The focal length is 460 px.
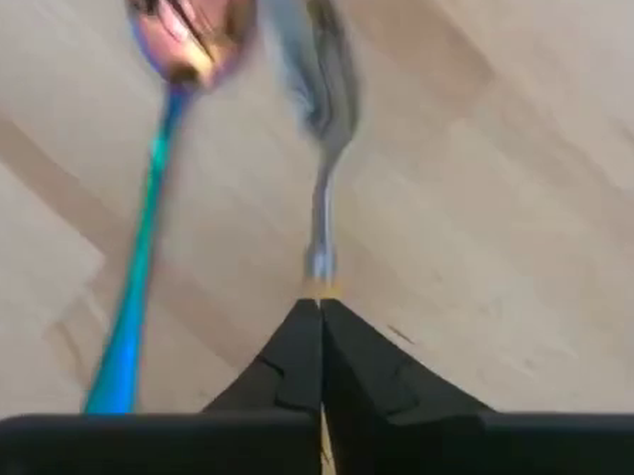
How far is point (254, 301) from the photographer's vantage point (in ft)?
0.55

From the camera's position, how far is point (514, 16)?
0.515 ft

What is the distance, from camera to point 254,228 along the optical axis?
164mm

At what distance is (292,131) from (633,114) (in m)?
0.11

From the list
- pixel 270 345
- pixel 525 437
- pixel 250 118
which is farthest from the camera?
pixel 250 118

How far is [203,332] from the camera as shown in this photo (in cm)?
16.8

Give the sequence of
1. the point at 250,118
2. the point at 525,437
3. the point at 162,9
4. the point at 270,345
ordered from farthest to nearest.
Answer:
the point at 250,118
the point at 162,9
the point at 270,345
the point at 525,437

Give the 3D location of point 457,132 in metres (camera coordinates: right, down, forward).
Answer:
(0.047, -0.036, 0.161)

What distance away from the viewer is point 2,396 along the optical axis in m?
0.17

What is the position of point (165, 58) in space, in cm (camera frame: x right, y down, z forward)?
(-5.0, -5.9, 14.7)

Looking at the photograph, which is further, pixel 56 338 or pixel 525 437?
pixel 56 338

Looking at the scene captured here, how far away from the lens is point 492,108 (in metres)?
0.16

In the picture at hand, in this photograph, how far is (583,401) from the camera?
172 millimetres

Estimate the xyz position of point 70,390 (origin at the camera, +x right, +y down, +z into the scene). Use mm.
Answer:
(-96, 59, 170)

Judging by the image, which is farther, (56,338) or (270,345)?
(56,338)

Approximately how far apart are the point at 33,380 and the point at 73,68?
119mm

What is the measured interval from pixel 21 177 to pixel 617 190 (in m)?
0.21

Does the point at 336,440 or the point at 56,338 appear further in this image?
the point at 56,338

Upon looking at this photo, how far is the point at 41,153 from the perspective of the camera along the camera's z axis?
16.0cm

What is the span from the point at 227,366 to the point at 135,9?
4.98 inches

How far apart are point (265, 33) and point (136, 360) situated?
128mm

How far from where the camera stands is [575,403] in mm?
172
